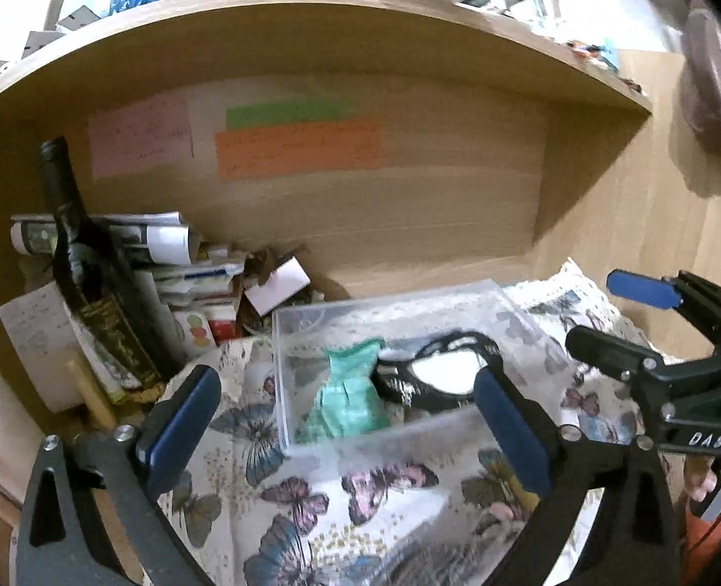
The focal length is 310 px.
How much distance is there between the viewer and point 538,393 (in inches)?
8.91

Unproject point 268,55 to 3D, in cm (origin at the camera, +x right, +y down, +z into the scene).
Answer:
(-8.0, -21.1, 20.5)

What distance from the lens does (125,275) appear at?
201 millimetres

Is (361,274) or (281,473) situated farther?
(361,274)

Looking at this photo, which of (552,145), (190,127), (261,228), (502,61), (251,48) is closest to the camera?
(251,48)

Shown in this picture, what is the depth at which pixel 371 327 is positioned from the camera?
39.3cm

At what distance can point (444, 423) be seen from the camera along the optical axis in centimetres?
20.3

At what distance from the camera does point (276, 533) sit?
173 mm

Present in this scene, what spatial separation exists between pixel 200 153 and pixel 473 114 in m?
0.38

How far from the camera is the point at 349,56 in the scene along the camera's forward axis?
0.766ft

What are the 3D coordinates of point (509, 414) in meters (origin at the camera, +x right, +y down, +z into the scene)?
(0.047, 0.039, 0.084)

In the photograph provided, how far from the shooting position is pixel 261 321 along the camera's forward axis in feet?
1.13

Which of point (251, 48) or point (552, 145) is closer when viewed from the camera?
point (251, 48)

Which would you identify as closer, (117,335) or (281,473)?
(117,335)

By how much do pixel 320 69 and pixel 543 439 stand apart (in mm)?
387

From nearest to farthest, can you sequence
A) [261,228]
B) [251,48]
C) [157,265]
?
[251,48]
[157,265]
[261,228]

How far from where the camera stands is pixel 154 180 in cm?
29.9

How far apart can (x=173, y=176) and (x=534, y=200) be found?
576 mm

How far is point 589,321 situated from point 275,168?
0.49 meters

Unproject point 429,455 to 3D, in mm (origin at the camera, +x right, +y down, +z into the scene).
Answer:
(61, 143, 239)

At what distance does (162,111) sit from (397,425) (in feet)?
1.40

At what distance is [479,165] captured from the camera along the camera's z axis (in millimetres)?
421

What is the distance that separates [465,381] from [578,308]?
0.31 m
